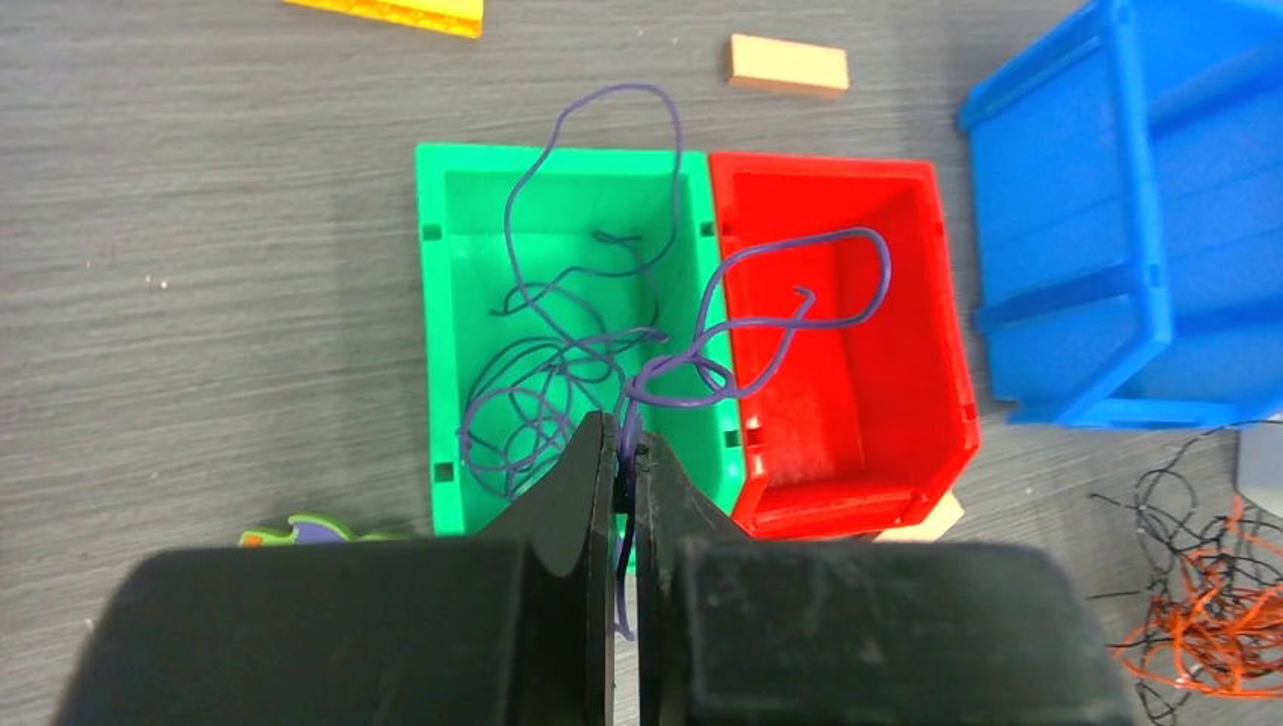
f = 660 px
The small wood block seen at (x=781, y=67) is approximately 2.9 cm in width.
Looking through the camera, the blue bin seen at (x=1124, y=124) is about 31.5 cm away.
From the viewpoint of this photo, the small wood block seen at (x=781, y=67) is 37.9 cm away.
